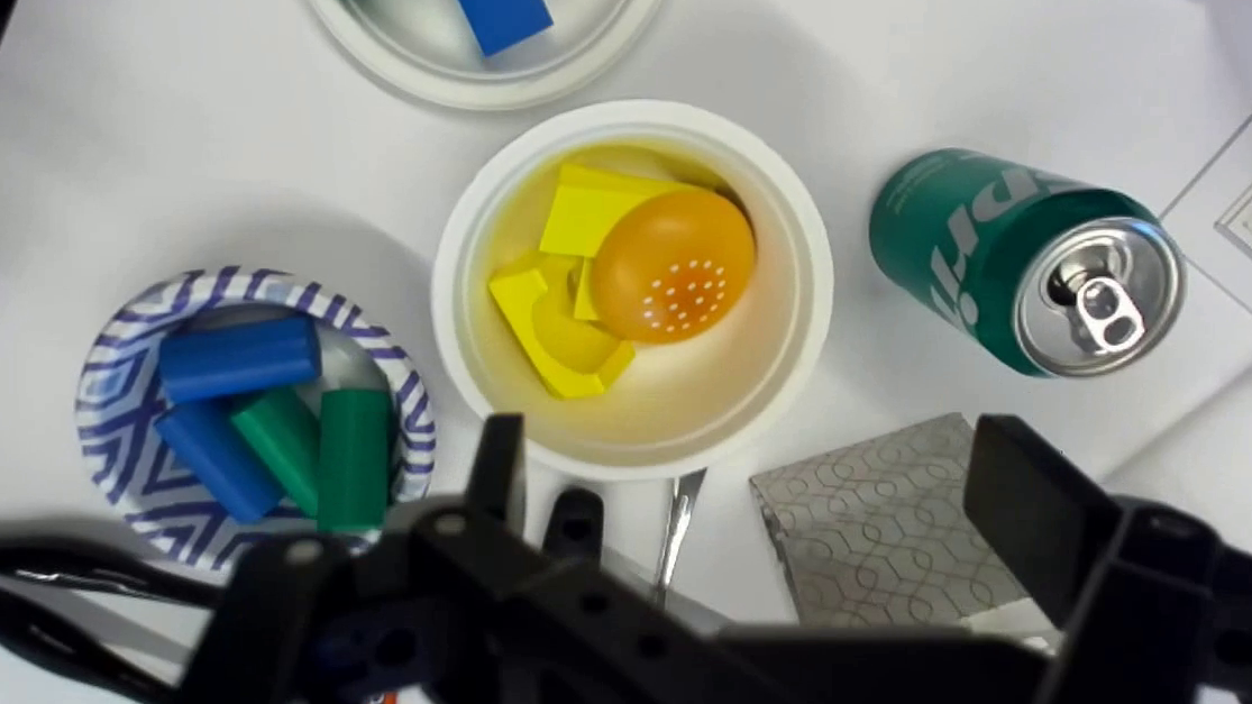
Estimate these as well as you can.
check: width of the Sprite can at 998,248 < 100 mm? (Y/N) Y
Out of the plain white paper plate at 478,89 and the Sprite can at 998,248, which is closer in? That would be the Sprite can.
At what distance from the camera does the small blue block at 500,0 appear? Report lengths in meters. Its depth is about 0.273 m.
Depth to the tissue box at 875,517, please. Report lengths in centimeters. Depth: 35.4 cm.
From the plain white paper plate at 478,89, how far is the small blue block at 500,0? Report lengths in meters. Straight line: 0.056 m.
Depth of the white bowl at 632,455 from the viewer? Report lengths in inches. Estimated at 13.3 in.
